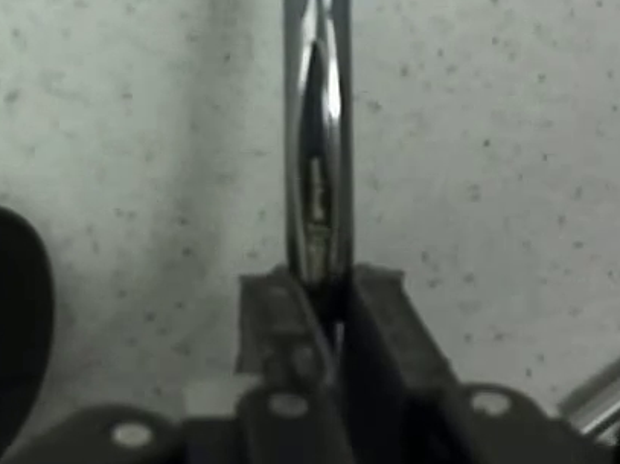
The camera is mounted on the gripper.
distance from camera to the spot at pixel (514, 346)?
Roughly 26.2 cm.
I need to know if the spot at pixel (386, 448) is closer than 7 cm to the camera. Answer yes or no.
No.
how far between the spot at pixel (386, 448) and the spot at pixel (81, 356)
Roughly 8.0 cm.
From this vantage point, how far off is the spot at pixel (105, 265)?
Roughly 20.6 cm.
The spot at pixel (360, 371) is how far from the camera?
Roughly 16.7 cm.
What is the depth value of the spot at pixel (81, 356)?
Roughly 21.1 cm.
Order the spot at pixel (57, 256) and the spot at pixel (477, 340) by distance to the camera: which is closest?
The spot at pixel (57, 256).
Distance from the spot at pixel (514, 346) to the spot at pixel (57, 256)?
Roughly 11.2 cm.
